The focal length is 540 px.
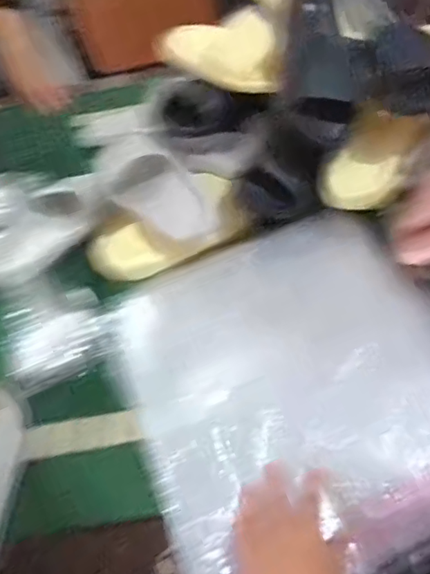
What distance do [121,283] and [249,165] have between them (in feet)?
0.76

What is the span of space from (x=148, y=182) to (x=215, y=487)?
0.40 meters

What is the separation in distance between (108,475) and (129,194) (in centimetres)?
35.2

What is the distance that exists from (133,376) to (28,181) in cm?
43.0

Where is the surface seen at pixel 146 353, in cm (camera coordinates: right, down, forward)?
(-7.7, 7.7, 67.0)

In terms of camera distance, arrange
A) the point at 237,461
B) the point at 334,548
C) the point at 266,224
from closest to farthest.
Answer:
1. the point at 334,548
2. the point at 237,461
3. the point at 266,224

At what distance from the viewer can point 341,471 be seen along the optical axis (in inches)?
20.69

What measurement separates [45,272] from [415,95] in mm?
530

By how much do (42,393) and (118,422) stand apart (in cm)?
9.7

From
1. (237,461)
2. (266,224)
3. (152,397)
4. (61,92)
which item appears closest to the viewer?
(237,461)

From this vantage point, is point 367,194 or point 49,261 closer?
point 367,194

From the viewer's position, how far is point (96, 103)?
1.08 m

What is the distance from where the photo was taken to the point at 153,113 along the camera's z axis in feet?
2.65

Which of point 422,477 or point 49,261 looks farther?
point 49,261

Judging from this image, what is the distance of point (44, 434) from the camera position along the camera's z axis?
2.119 ft

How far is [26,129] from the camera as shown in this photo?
1.09 metres

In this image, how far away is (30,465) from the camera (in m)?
0.62

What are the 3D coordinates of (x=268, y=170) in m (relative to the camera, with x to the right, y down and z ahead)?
(0.073, -0.155, 0.705)

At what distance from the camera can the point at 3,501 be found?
598 mm

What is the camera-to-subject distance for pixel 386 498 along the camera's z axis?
0.51m

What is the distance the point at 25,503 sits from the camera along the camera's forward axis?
1.982 ft

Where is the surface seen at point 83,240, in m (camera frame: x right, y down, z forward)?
(-0.173, -0.065, 0.763)

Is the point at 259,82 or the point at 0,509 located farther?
the point at 259,82
